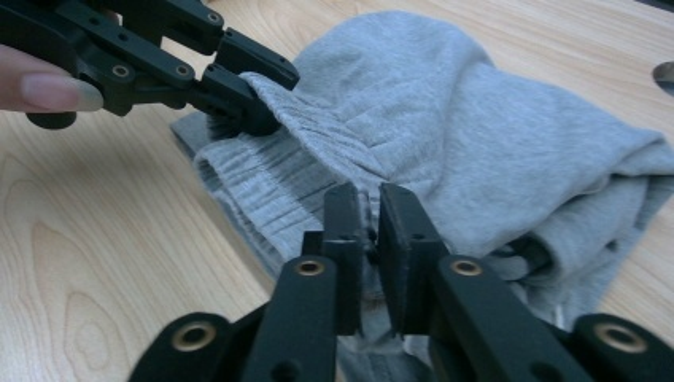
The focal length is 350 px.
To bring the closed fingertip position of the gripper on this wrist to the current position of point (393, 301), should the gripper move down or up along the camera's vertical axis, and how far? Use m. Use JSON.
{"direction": "down", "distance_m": 0.020}

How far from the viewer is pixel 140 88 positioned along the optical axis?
0.138 metres

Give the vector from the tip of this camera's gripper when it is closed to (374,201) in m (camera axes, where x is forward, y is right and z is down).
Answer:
(0.004, 0.004, -0.003)

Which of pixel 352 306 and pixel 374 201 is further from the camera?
pixel 374 201

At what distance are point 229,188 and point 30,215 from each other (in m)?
0.146

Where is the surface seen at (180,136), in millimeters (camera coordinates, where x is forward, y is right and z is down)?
(229, -103, -36)

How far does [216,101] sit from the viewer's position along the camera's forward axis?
0.491 feet

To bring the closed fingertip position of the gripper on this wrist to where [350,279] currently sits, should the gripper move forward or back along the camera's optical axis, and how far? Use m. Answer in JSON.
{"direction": "back", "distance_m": 0.035}

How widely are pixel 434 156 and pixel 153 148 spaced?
183mm

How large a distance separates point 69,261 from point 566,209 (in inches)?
9.55

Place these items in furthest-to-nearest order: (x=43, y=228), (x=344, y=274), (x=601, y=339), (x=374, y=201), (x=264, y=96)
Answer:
(x=43, y=228), (x=264, y=96), (x=374, y=201), (x=344, y=274), (x=601, y=339)

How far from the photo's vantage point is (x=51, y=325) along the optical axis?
0.543 feet

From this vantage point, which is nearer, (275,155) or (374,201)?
(374,201)

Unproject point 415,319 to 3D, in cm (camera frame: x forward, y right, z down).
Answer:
(7.8, 1.8, 2.9)

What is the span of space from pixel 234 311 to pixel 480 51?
0.196 metres

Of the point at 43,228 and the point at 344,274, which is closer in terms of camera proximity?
the point at 344,274

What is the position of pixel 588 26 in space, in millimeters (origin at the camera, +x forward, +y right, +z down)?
(285, 210, -137)

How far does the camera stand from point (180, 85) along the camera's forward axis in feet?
0.465

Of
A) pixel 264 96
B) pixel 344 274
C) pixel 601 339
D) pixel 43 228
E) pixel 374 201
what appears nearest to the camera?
pixel 601 339

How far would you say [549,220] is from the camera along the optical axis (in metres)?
0.130

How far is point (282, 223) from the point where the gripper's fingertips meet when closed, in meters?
0.035

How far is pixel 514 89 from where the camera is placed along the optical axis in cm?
18.2

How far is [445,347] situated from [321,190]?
0.280 feet

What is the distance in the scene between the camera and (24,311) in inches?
6.69

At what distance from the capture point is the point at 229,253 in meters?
0.182

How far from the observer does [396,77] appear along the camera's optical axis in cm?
18.5

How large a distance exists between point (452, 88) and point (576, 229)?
3.45 inches
